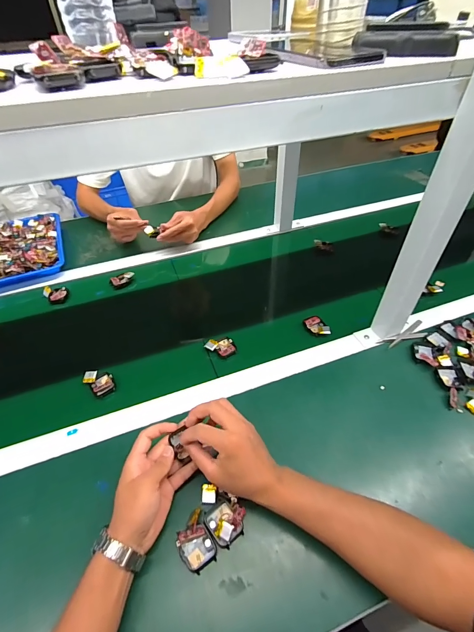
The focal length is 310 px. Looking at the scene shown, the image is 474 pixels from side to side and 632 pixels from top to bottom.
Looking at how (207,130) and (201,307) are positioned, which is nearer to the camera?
(207,130)

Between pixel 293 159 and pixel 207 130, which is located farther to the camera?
pixel 293 159

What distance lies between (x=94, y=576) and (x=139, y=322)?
101.9 centimetres

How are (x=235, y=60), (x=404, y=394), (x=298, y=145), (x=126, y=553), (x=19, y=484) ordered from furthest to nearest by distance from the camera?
(x=298, y=145), (x=404, y=394), (x=19, y=484), (x=126, y=553), (x=235, y=60)

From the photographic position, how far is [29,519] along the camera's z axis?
1.319ft

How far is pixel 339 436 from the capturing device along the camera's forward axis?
47.1cm

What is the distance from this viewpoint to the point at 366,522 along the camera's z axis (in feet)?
1.090

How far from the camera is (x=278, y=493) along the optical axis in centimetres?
36.5

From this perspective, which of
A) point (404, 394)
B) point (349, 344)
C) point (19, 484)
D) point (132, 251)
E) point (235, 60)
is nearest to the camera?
point (235, 60)

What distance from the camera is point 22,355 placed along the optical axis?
1127 mm

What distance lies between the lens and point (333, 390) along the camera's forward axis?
518 mm

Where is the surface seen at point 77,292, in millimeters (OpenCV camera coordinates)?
(-363, -54, 713)

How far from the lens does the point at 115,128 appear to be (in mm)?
270

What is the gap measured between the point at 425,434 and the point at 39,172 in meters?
0.572

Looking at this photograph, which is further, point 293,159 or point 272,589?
point 293,159

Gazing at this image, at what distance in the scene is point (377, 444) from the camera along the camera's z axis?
454mm

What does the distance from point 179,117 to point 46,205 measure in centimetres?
142.8

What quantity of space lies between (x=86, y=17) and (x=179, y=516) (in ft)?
2.173

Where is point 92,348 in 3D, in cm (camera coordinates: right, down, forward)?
(-57.3, 12.8, 124.5)

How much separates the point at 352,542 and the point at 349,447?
0.468ft

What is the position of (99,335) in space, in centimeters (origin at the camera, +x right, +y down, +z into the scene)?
(-54.8, 7.8, 124.6)

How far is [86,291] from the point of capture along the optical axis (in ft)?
2.343

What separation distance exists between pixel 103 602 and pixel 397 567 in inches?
11.40
